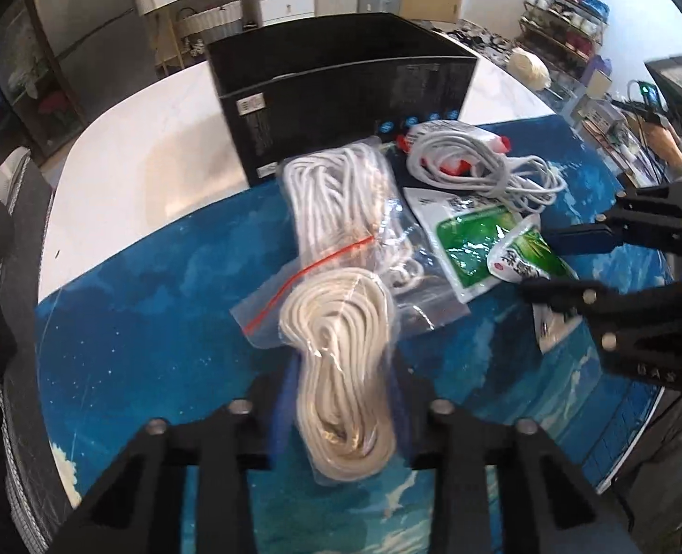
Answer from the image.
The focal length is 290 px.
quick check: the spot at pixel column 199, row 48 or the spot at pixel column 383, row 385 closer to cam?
spot at pixel column 383, row 385

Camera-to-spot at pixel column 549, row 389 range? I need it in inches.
4.7

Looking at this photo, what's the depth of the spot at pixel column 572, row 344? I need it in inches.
5.1

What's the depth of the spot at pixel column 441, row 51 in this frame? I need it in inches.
6.1

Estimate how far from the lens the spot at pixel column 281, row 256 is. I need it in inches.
5.8

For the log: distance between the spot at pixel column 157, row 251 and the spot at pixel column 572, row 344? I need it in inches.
10.1

